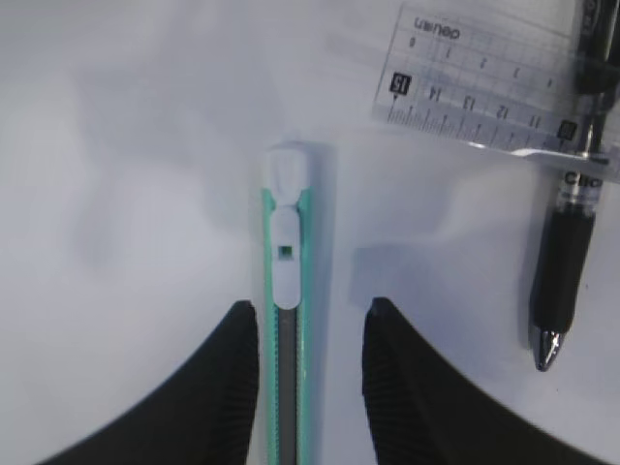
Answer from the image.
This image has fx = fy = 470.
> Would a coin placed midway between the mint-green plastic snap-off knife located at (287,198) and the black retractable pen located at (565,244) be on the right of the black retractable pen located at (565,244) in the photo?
No.
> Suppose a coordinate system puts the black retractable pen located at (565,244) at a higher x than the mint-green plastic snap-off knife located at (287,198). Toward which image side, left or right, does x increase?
Right.
